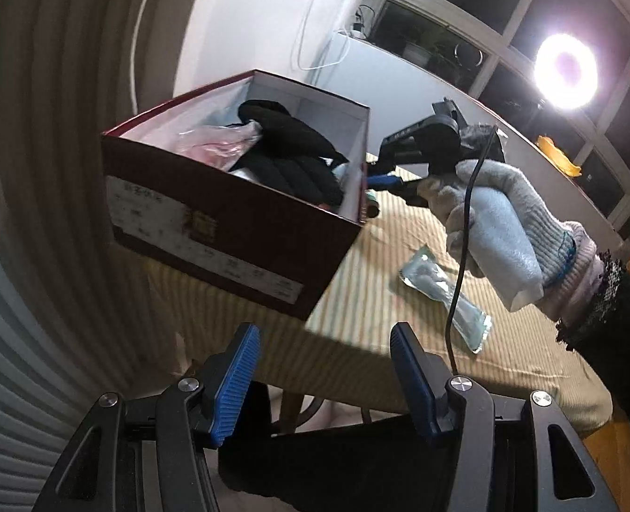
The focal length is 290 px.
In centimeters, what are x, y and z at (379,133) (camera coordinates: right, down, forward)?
(19.6, -37.9, 82.0)

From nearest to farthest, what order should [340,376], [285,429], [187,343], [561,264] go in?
[561,264], [340,376], [187,343], [285,429]

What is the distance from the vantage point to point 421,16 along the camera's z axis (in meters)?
1.009

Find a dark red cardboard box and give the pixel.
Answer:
(236, 233)

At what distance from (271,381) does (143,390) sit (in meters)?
0.610

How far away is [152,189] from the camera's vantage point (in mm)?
169

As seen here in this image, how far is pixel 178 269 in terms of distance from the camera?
217 mm

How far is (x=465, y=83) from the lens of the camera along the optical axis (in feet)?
3.879

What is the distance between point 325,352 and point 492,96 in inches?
64.88

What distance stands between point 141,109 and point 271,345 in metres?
0.265

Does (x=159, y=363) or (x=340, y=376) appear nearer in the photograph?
(x=340, y=376)

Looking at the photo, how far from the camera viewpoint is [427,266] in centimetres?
28.5

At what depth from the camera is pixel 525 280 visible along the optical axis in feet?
0.586

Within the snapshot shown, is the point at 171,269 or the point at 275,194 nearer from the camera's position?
the point at 275,194

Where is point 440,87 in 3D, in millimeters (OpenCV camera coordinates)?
(363, -495, 681)

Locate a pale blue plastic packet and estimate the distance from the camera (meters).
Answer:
[443,297], 0.271 meters

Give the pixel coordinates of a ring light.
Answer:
[565,70]

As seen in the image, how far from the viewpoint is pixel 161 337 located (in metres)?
0.582

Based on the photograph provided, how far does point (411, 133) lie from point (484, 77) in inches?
56.91

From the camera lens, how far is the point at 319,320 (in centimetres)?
22.7
